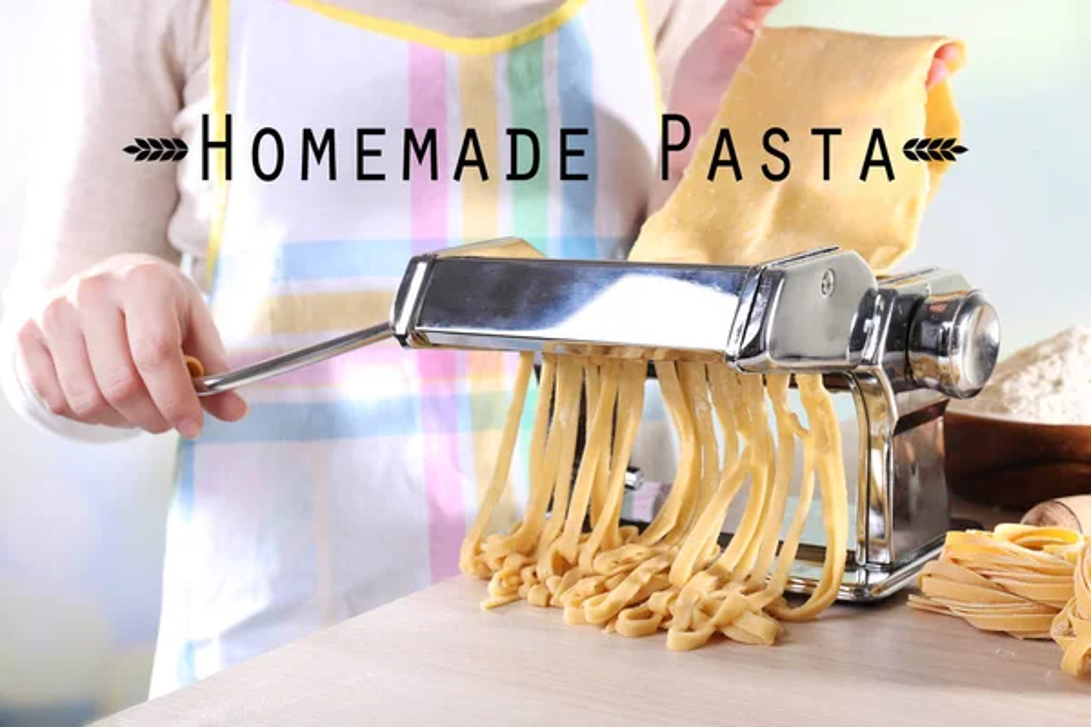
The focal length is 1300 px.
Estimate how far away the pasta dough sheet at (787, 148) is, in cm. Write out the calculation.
Opposite edges: (631, 258), (962, 46)
Real size ≈ 25.9 cm
Apparent size = √((962 − 631)² + (258 − 46)²) = 393 px
Distance from the camera = focal length × real size ÷ apparent size = 1300 × 25.9 ÷ 393 = 85.7 cm
